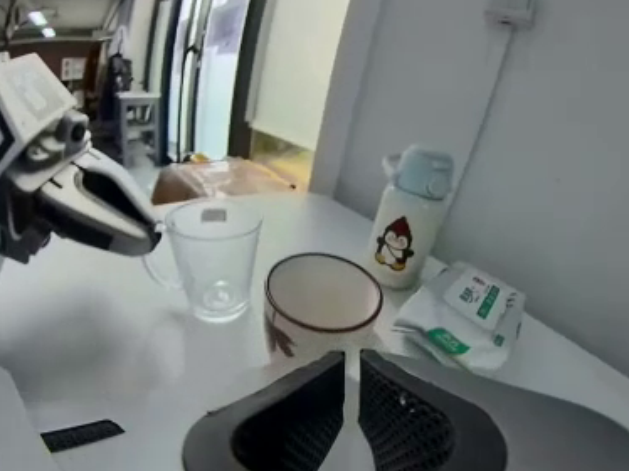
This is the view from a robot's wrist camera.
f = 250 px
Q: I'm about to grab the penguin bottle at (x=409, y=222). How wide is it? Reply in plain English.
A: Best guess: 0.077m.
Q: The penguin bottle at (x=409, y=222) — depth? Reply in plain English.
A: The depth is 0.290m.
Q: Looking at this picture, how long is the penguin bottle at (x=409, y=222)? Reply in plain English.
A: Best guess, 0.182m.
